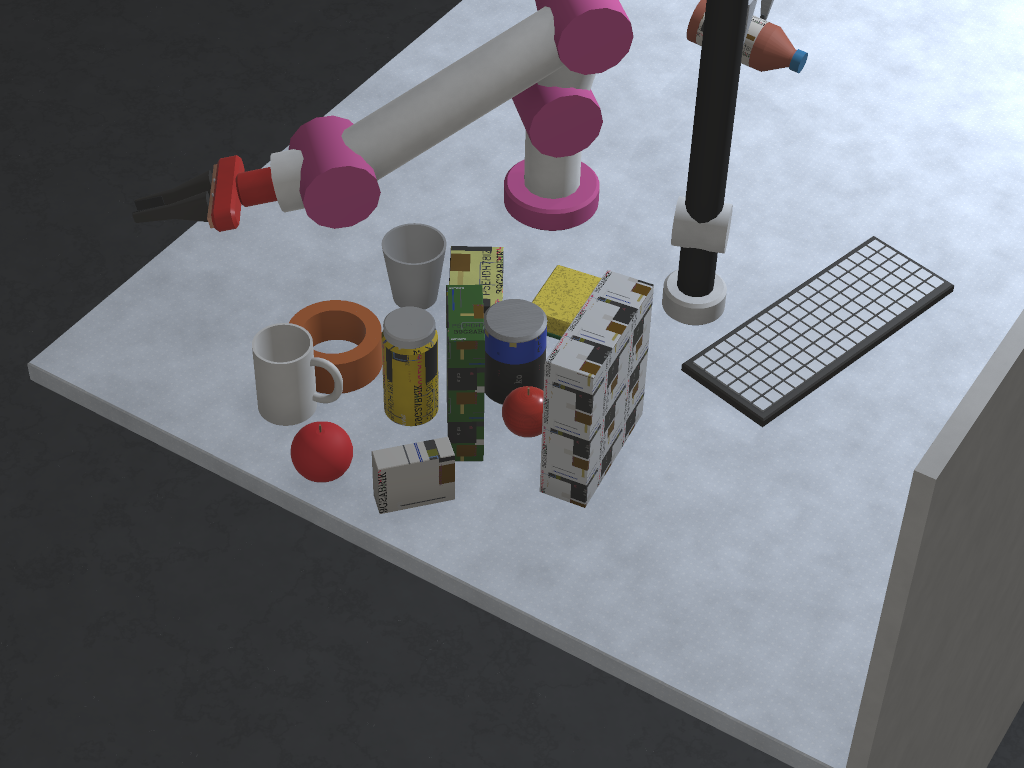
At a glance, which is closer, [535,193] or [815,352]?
[815,352]

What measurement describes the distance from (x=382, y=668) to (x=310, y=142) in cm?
94.1

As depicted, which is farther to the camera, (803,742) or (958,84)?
(958,84)

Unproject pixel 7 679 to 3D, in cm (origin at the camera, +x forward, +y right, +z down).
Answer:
(298.1, -75.5, 44.2)

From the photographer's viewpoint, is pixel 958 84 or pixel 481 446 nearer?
pixel 481 446

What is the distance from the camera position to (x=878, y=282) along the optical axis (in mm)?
2487

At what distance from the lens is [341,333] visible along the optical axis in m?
2.406

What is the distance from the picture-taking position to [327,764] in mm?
2882

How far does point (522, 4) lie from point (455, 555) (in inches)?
42.55

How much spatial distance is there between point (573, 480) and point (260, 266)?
1.821 ft

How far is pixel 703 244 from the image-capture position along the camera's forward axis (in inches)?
93.01

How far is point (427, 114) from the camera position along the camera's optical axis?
239.3cm

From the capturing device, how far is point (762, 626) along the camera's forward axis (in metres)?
2.106

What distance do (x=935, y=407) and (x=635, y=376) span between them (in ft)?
1.235

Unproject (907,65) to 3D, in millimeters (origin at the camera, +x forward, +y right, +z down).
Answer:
(2851, 566, -456)

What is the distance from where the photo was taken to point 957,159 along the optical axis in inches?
106.08

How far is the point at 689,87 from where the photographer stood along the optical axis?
9.196ft
